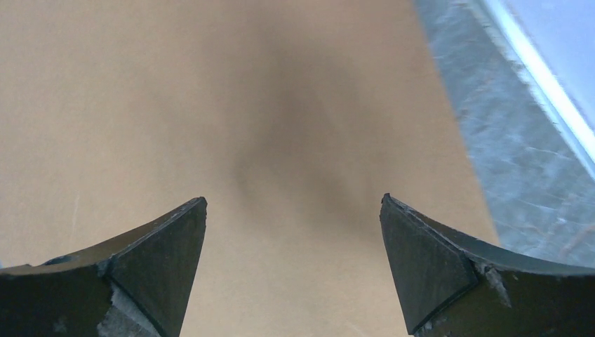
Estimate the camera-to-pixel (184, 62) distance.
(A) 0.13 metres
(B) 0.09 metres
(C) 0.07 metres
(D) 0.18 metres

(D)

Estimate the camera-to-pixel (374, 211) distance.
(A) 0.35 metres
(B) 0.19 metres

(B)

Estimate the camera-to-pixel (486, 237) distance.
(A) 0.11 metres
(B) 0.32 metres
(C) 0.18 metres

(C)

